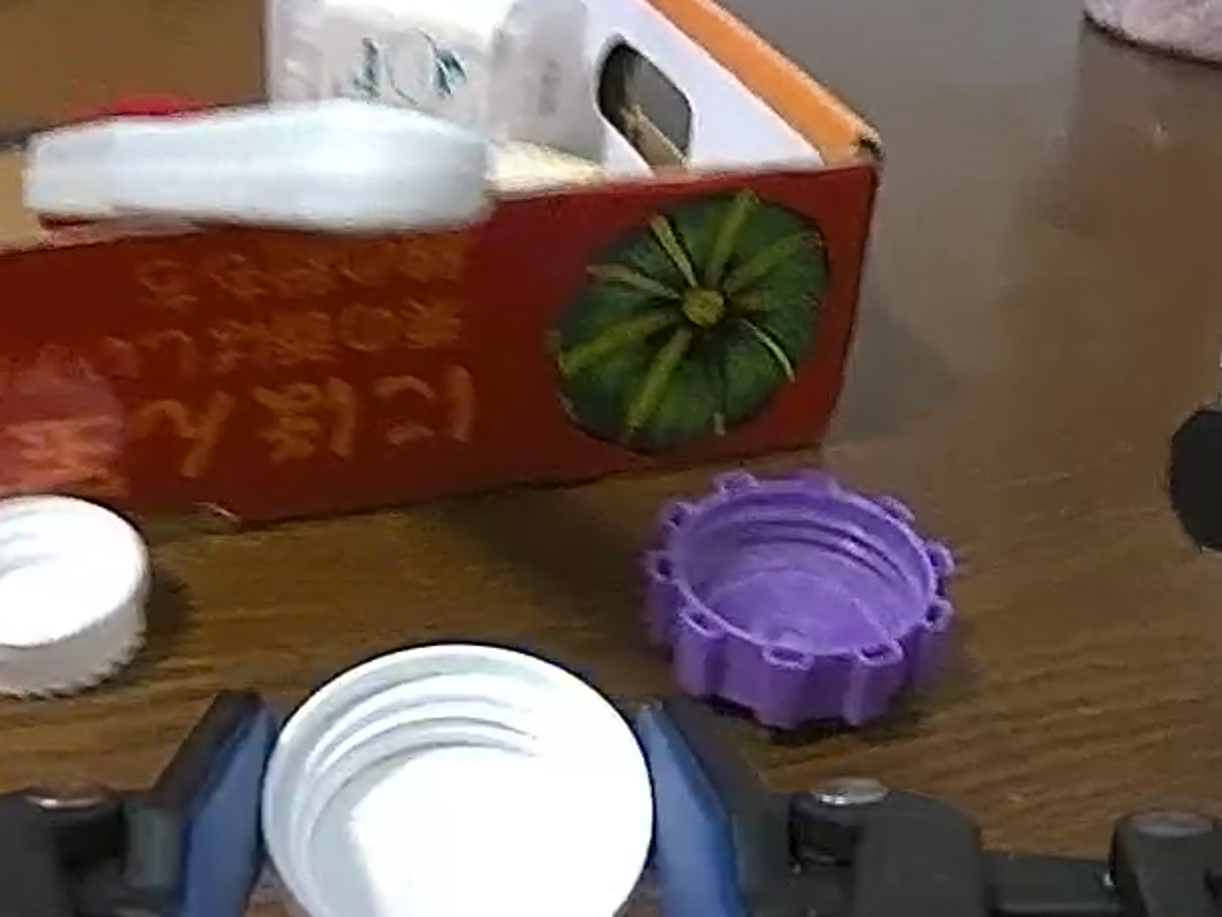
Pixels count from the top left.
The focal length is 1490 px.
Suppose the purple cap seen at <794, 597> and the white cap seen at <451, 812> were aligned directly in front of the lens, one behind the other. Which would hide the other, the purple cap seen at <794, 597> or the white cap seen at <451, 812>?
the white cap
If the white cap seen at <451, 812> drifted to the right in the image and the purple cap seen at <794, 597> didn't move, would the two get closer horizontally?
yes
Consider two statements: the purple cap seen at <794, 597> is to the right of the white cap seen at <451, 812>, and the purple cap seen at <794, 597> is to the left of the white cap seen at <451, 812>. Which statement fails, the first claim or the second claim?
the second claim
